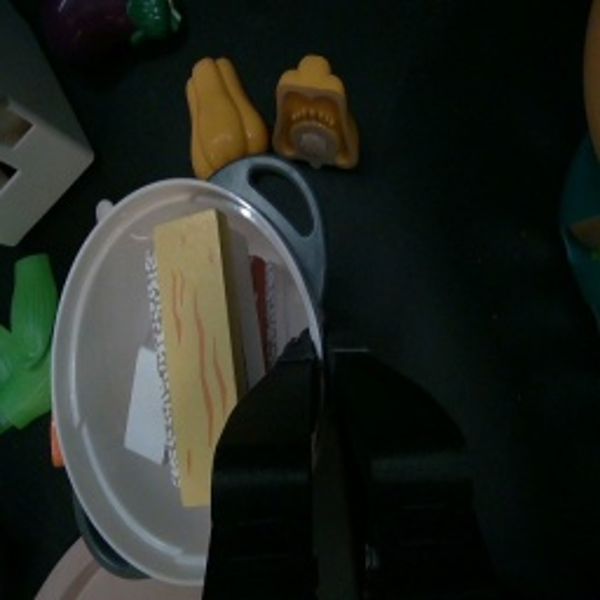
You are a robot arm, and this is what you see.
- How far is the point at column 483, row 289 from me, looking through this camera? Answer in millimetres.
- roughly 193 mm
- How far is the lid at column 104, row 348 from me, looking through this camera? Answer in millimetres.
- roughly 146 mm
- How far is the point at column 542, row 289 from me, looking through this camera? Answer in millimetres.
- roughly 189 mm
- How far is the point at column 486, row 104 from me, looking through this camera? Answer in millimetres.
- roughly 200 mm
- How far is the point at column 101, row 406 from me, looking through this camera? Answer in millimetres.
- roughly 145 mm
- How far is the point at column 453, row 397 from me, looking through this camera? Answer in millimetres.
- roughly 192 mm
